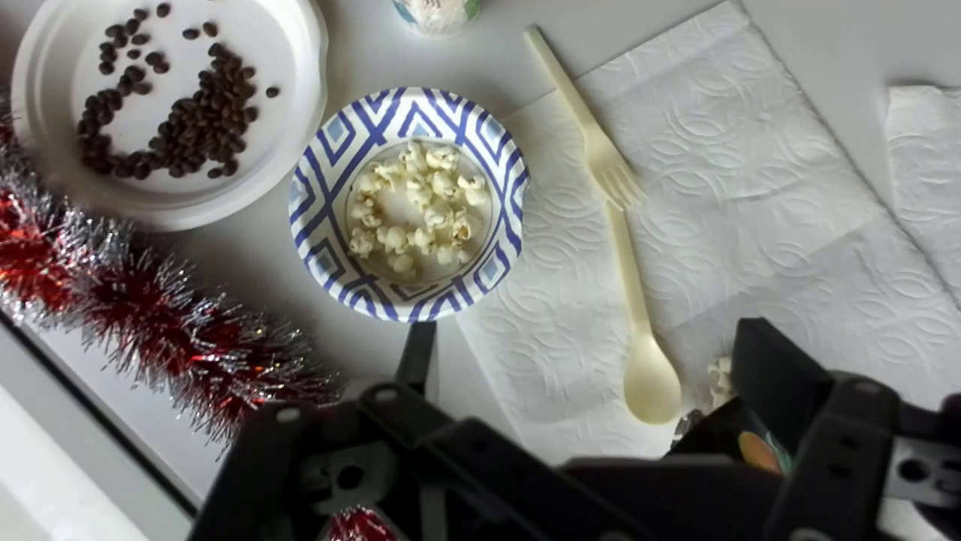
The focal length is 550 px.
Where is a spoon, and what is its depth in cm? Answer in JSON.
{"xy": [652, 379], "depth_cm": 34.0}
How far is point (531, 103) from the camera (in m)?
0.384
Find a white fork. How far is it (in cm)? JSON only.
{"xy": [597, 142], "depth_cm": 37.4}
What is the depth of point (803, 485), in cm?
8.0
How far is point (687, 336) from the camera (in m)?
0.349
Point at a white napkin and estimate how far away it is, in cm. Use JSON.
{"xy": [713, 142], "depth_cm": 37.2}
